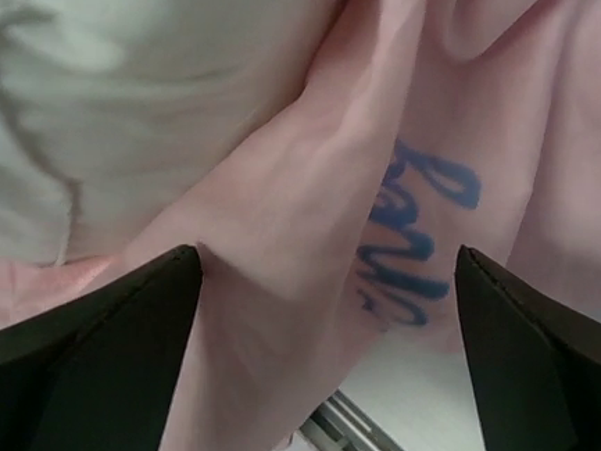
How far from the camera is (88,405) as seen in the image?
9.0cm

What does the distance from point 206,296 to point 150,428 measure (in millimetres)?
43

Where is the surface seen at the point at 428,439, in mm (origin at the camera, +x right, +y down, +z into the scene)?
(59, 98, 251)

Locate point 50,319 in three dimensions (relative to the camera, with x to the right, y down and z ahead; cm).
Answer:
(-4.2, 1.6, 9.6)

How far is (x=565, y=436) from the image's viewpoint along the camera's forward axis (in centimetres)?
7.4

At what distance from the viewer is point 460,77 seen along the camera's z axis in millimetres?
167

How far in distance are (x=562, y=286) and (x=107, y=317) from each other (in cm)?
15.3

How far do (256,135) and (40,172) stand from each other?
5.8cm

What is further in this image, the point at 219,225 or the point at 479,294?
the point at 219,225

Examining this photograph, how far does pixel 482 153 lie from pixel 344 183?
0.212 feet

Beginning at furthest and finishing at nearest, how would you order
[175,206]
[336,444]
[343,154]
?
[336,444], [175,206], [343,154]

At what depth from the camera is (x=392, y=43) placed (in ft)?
0.42

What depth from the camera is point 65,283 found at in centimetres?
18.7

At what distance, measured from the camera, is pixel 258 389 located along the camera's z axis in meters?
0.16

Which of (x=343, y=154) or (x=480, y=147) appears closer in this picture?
(x=343, y=154)

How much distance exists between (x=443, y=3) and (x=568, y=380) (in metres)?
0.11

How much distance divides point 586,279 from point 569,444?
0.12m

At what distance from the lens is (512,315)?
9.7 centimetres

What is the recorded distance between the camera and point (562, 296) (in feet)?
0.61

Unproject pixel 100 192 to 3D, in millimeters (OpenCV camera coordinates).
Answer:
(-56, -10, 158)

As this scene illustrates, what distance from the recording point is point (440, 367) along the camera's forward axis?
23.4 cm

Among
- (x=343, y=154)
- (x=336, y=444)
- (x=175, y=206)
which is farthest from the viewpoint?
(x=336, y=444)

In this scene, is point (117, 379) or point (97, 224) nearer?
point (117, 379)
